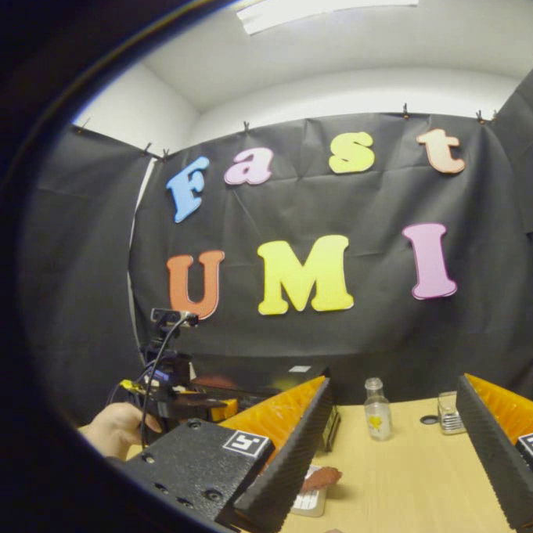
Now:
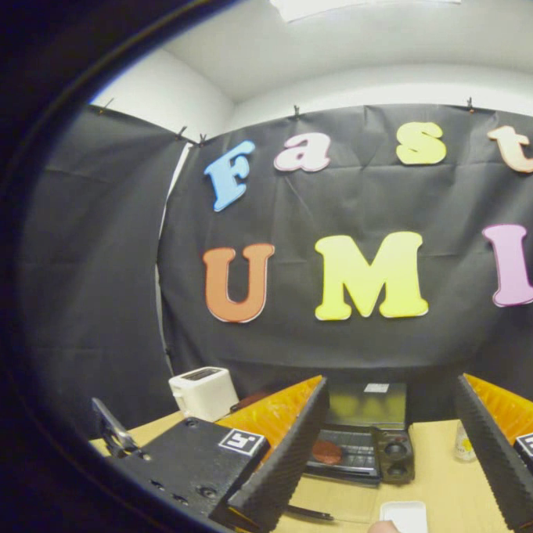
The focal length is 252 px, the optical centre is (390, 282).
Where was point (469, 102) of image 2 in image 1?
[405, 107]
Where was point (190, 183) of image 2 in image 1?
[155, 196]
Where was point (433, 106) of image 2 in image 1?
[369, 115]
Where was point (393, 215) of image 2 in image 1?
[324, 220]
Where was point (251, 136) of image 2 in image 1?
[206, 151]
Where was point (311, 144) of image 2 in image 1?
[256, 158]
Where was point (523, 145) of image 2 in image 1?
[451, 147]
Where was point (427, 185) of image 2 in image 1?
[355, 192]
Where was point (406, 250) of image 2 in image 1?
[334, 252]
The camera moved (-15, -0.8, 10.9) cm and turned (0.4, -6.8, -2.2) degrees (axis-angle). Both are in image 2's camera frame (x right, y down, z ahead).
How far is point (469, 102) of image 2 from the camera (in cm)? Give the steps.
Same point in image 1: (405, 107)
Lens distortion: too large to triangulate
Depth ~ 88.4 cm
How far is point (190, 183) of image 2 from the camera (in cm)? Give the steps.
Same point in image 1: (155, 196)
Lens distortion: too large to triangulate
Depth ~ 84.1 cm
